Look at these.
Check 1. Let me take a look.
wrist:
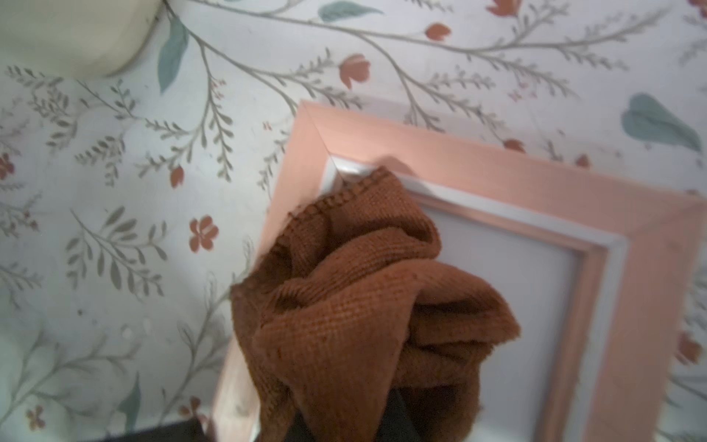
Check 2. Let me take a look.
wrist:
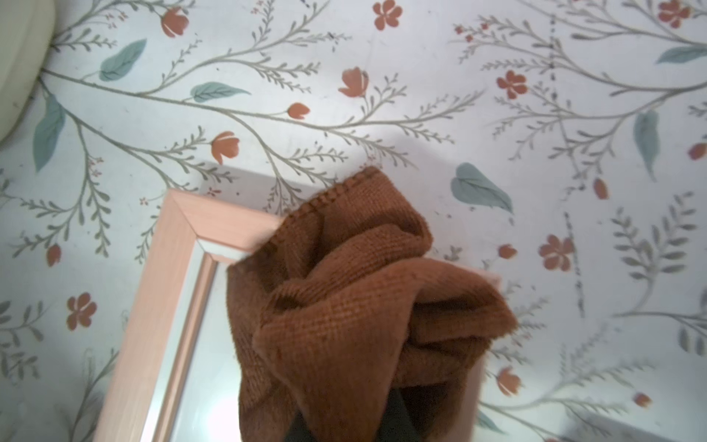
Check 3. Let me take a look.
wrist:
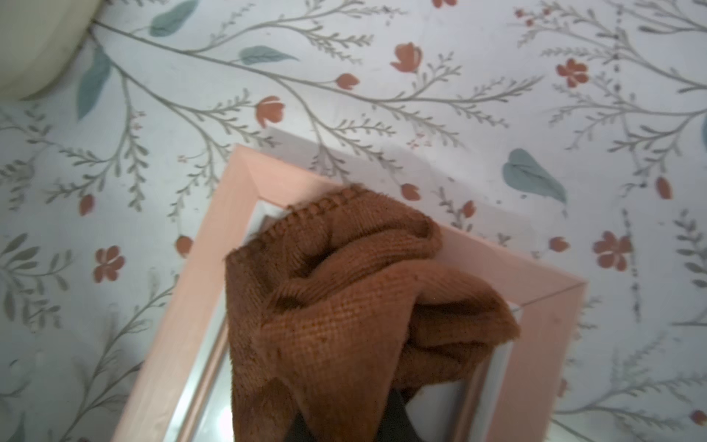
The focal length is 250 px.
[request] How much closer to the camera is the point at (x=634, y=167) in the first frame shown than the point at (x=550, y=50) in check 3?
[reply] 2.1 cm
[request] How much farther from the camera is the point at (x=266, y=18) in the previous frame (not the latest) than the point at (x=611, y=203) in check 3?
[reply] 2.2 cm
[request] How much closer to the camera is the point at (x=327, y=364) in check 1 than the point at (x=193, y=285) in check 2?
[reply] 6.4 cm
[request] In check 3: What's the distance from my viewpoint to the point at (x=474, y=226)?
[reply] ~11.6 cm
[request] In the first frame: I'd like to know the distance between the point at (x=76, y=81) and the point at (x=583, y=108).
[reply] ~26.0 cm
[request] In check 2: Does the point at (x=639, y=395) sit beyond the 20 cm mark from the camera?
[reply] Nope
